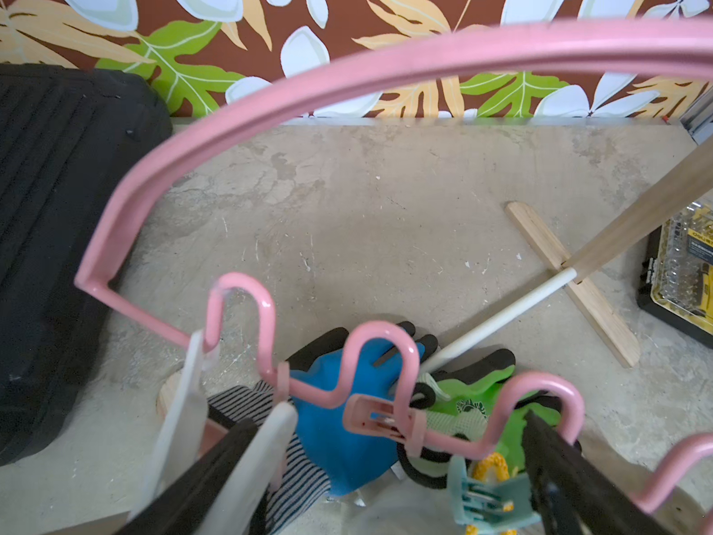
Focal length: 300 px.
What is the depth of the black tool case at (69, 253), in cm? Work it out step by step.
Physical span: about 32.9 cm
Edge pixels: (69, 69), (69, 411)
Span in pixels = 411 - 69 = 342 px
Distance from the camera = focal length * physical span / span in pixels = 300 * 32.9 / 342 = 28.9 cm
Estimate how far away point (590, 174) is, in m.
0.469
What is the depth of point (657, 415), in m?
0.324
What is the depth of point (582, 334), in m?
0.353
